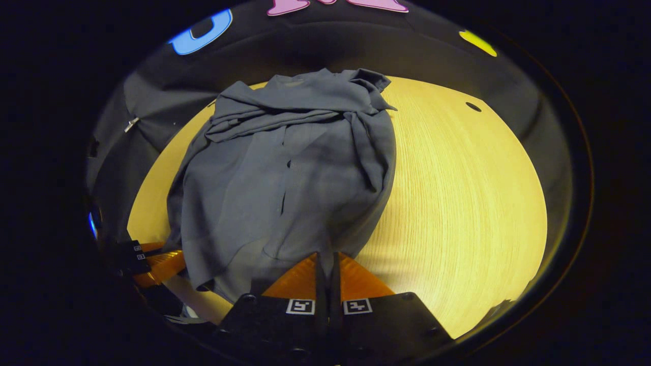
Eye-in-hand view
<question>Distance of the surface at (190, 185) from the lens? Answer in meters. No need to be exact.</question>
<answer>0.21</answer>
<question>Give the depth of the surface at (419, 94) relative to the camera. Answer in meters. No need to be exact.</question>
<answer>0.31</answer>
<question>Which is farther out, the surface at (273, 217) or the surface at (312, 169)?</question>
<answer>surface at (312, 169)</answer>
